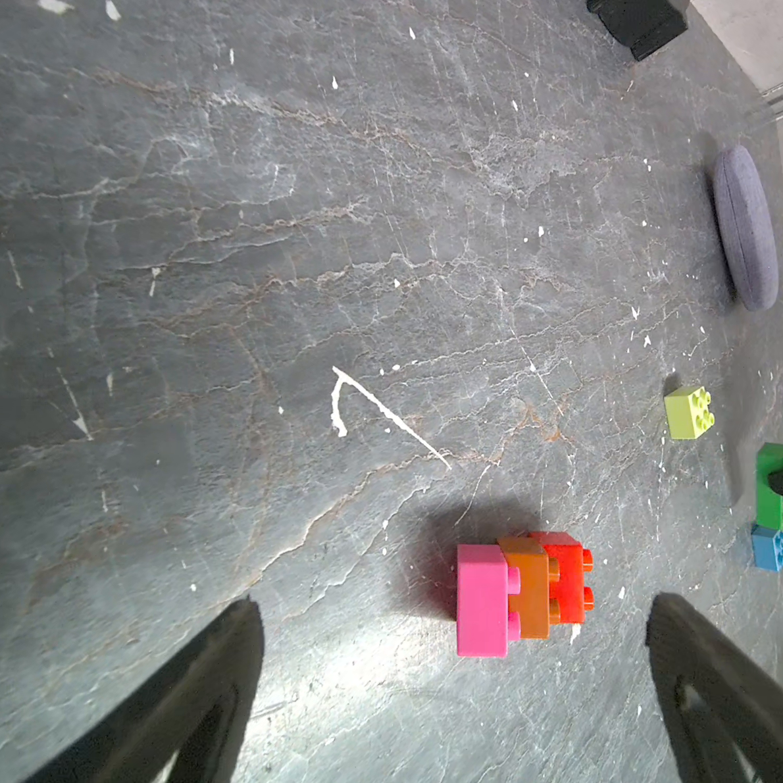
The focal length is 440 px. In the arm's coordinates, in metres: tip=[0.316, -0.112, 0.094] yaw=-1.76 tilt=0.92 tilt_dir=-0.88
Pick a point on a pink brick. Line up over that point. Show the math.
Pink brick: pixel (486, 577)
Going straight down, the gripper lands at: (310, 566)
Offset right in the picture ≈ 0.058 m
Offset up in the picture ≈ -0.007 m
Picture right, in the arm's axes = (cos(yaw), sin(yaw)) = (cos(-1.76), sin(-1.76)) = (-0.188, -0.982)
Picture up, in the arm's axes = (-sin(yaw), cos(yaw)) = (0.982, -0.188)
Move = offset right × picture right + offset up × picture up = 0.058 × (-0.188, -0.982) + (-0.007) × (0.982, -0.188) = (-0.018, -0.056) m
New position = tip + move = (0.316, -0.112) + (-0.018, -0.056) = (0.298, -0.168) m
Length of the move = √((-0.018)² + (-0.056)²) = 0.059 m
Lined up already (within 0.02 m)? 0.059 ≥ 0.02, so no
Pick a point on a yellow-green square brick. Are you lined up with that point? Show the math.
Yellow-green square brick: pixel (688, 412)
Going straight down, the gripper lands at: (310, 566)
Offset right in the picture ≈ 0.283 m
Offset up in the picture ≈ 0.068 m
Picture right, in the arm's axes = (cos(yaw), sin(yaw)) = (cos(-1.76), sin(-1.76)) = (-0.188, -0.982)
Picture up, in the arm's axes = (-sin(yaw), cos(yaw)) = (0.982, -0.188)
Move = offset right × picture right + offset up × picture up = 0.283 × (-0.188, -0.982) + 0.068 × (0.982, -0.188) = (0.014, -0.291) m
New position = tip + move = (0.316, -0.112) + (0.014, -0.291) = (0.330, -0.403) m
Length of the move = √(0.014² + (-0.291)²) = 0.291 m
Lined up (within 0.02 m)? 0.291 ≥ 0.02, so no
